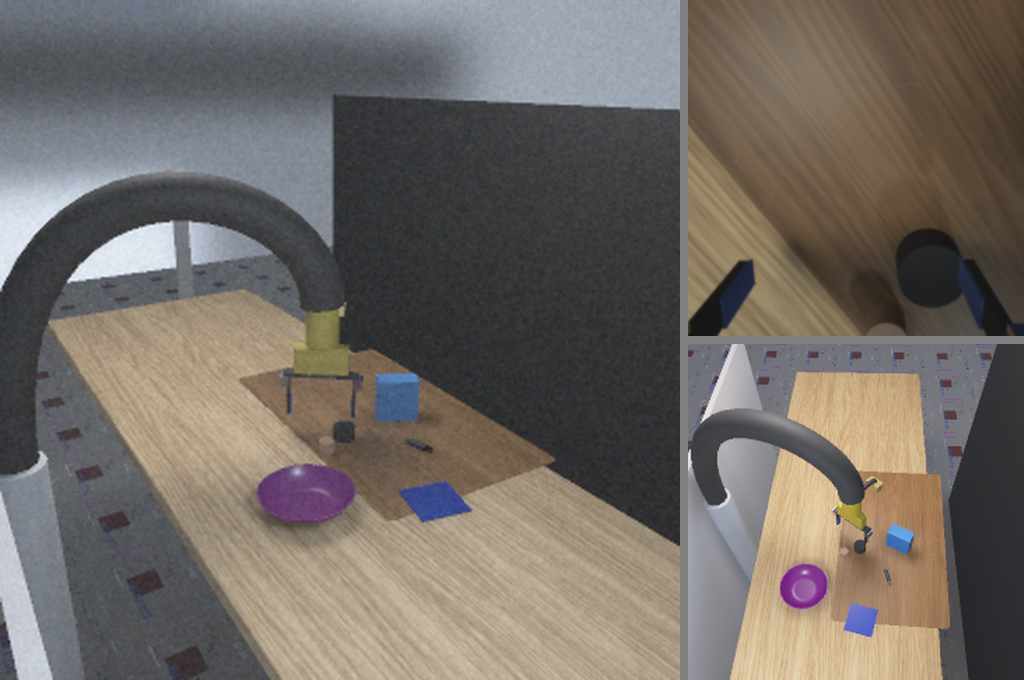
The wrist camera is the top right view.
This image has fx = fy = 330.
How far away does the cap @ (929, 268) sit from the point where this was shot?
(1) 16.8 centimeters
(2) 8.3 centimeters
Answer: 1
How far is the spot at (924, 94) from me, looking through this camera?
(1) 33.9 centimeters
(2) 17.1 centimeters
(3) 24.1 centimeters
Answer: 2
Please report the distance between the lens and the spot at (772, 242).
(1) 14.0 centimeters
(2) 27.8 centimeters
(3) 19.7 centimeters
(4) 9.9 centimeters
Answer: 3
What's the as-the-crow-flies distance from the cap @ (929, 268) to the spot at (1021, 212)?
(1) 6.3 centimeters
(2) 15.2 centimeters
(3) 9.7 centimeters
(4) 23.6 centimeters
Answer: 1
Given the spot at (998, 172) and the spot at (789, 306), return the one closer to the camera.
(1) the spot at (789, 306)
(2) the spot at (998, 172)
Answer: 2
How far is the spot at (702, 30) from where the picture was taken?
(1) 17.2 centimeters
(2) 10.6 centimeters
(3) 28.0 centimeters
Answer: 1
Estimate the distance from the camera to the spot at (989, 139).
(1) 48.1 centimeters
(2) 10.5 centimeters
(3) 17.4 centimeters
(4) 28.9 centimeters
Answer: 3
Distance of the spot at (1021, 212) from the lens?
(1) 12.5 centimeters
(2) 26.3 centimeters
(3) 38.1 centimeters
(4) 18.2 centimeters
Answer: 4
